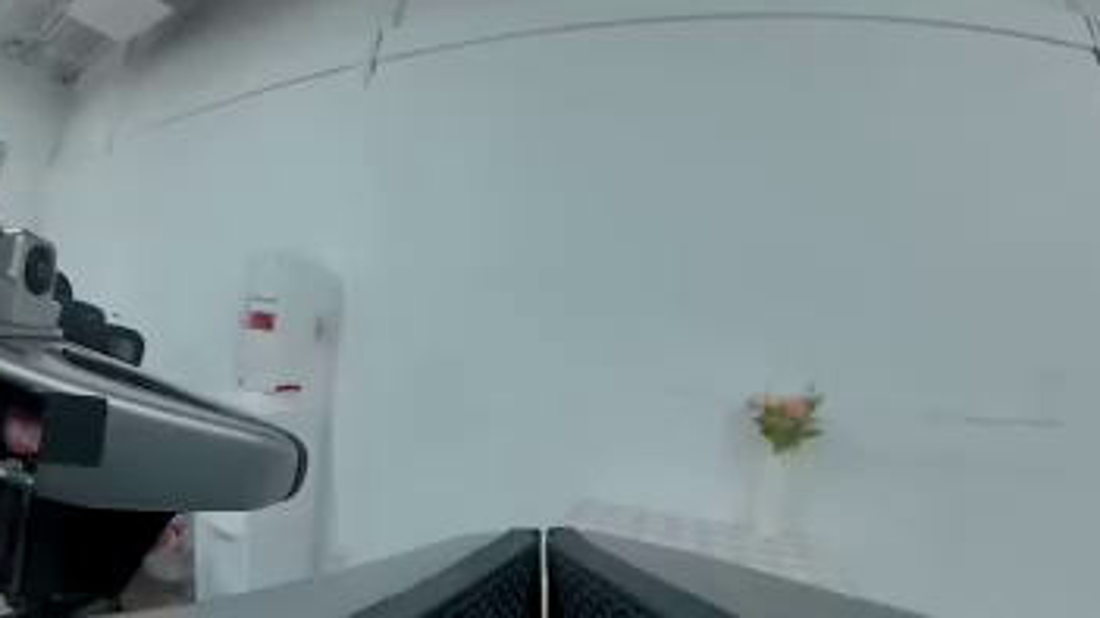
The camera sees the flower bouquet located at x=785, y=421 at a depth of 0.908 metres.
